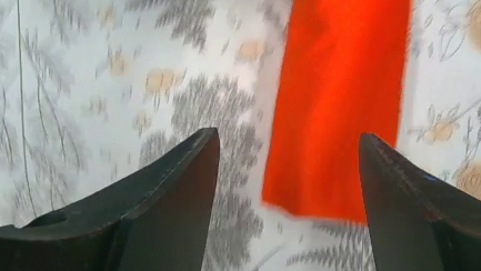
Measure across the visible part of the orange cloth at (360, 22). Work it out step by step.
Real size ≈ 6.3 cm
Endpoints: (291, 14), (407, 28)
Size in pixels = sqrt((407 - 291)^2 + (28 - 14)^2) = 117 px
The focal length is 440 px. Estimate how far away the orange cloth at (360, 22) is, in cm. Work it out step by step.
Distance from the camera = focal length * real size / size in pixels = 440 * 6.3 / 117 = 23.7 cm
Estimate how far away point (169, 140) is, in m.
0.27
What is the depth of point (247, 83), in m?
0.27
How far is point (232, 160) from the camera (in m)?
0.27
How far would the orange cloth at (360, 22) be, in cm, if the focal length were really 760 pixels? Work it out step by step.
Distance from the camera = focal length * real size / size in pixels = 760 * 6.3 / 117 = 40.9 cm
